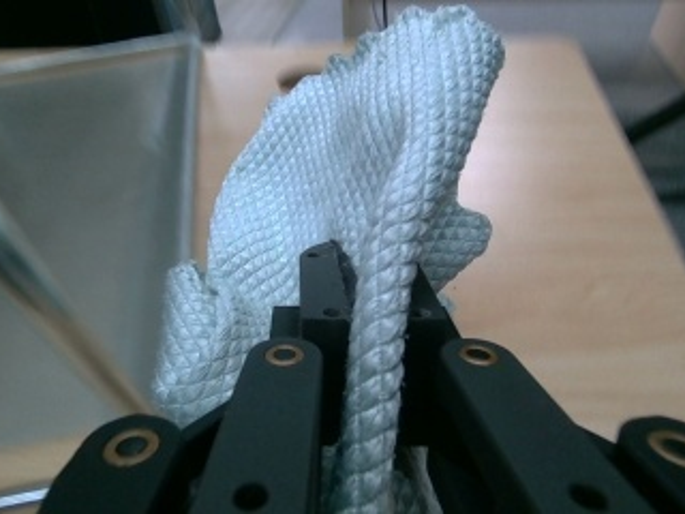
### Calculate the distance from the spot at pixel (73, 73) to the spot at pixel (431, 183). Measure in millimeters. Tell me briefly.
527 mm

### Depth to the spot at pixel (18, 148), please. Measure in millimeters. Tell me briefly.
Roughly 381 mm from the viewpoint.

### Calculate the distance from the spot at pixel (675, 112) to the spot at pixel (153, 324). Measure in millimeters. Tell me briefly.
Approximately 1477 mm.

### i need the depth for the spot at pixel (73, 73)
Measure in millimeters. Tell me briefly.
The spot at pixel (73, 73) sits about 480 mm away.

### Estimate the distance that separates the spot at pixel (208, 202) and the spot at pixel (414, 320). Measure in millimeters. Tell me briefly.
About 261 mm.

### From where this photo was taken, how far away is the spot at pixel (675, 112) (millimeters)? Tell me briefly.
1270 mm.

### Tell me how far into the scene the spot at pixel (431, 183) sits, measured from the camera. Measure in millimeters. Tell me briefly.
Approximately 90 mm.

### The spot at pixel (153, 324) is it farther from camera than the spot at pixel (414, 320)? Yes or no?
Yes

